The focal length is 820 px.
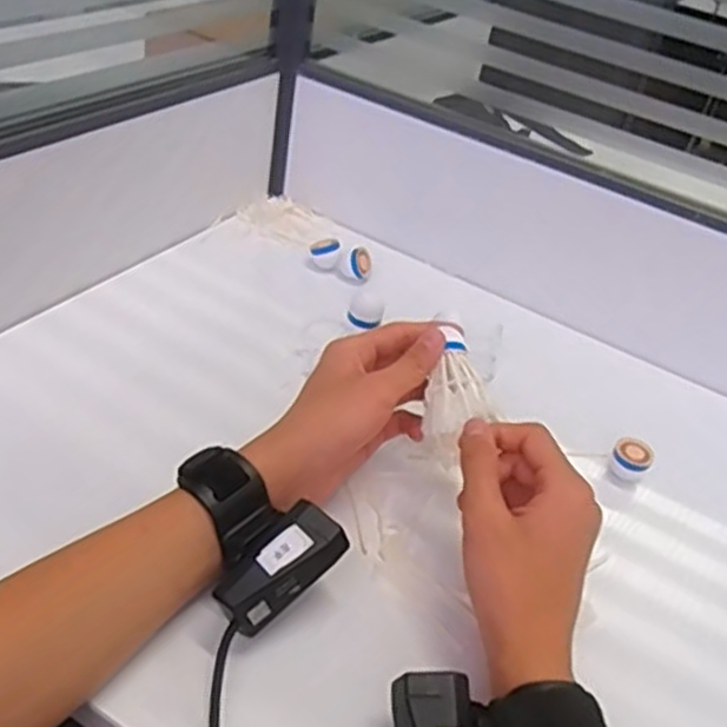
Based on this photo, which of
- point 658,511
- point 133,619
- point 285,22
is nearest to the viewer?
point 133,619

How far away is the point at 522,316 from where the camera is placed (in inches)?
27.48

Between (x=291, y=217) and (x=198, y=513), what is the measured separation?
43.6 centimetres

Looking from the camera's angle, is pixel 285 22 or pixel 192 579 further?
pixel 285 22

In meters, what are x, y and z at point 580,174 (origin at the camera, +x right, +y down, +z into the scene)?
(0.177, -0.154, 0.667)

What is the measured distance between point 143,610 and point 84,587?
33 mm

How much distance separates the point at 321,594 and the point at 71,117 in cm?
36.7

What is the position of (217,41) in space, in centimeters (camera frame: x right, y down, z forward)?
(-12.4, -27.3, 69.7)

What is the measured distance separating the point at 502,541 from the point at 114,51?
0.448 metres

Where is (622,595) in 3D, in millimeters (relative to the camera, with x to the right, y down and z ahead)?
(157, 140, 493)

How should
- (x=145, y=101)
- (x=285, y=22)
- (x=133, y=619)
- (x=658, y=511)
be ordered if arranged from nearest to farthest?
(x=133, y=619) < (x=658, y=511) < (x=145, y=101) < (x=285, y=22)

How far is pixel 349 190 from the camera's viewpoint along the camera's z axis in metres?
0.789

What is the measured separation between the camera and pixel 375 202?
0.781m

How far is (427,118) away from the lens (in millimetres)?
721

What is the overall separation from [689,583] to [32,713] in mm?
384

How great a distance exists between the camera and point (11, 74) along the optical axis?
526 millimetres

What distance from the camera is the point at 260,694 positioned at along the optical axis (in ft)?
1.321

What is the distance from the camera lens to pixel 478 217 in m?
0.729

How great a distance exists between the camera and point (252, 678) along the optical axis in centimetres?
40.8

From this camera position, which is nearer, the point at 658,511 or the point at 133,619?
the point at 133,619

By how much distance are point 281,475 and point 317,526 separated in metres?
0.039

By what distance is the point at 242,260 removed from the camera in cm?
72.0

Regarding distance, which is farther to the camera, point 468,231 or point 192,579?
point 468,231
